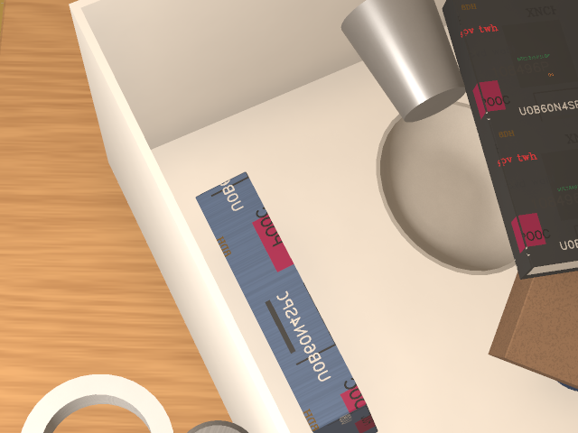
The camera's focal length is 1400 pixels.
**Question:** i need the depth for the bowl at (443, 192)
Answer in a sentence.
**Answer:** In camera coordinates, the bowl at (443, 192) has a depth of 961 millimeters.

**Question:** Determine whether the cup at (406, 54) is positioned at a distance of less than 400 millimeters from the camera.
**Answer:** no

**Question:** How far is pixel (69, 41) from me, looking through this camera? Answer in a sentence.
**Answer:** Seen from the camera, pixel (69, 41) lies at a depth of 1083 millimeters.

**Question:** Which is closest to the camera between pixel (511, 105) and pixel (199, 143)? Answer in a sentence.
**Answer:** Comparing how far pixel (511, 105) and pixel (199, 143) are from the camera, the nearer is pixel (511, 105).

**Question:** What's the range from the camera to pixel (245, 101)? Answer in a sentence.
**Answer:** The image puts pixel (245, 101) at a depth of 1045 millimeters.

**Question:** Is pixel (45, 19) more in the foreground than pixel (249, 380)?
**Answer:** no

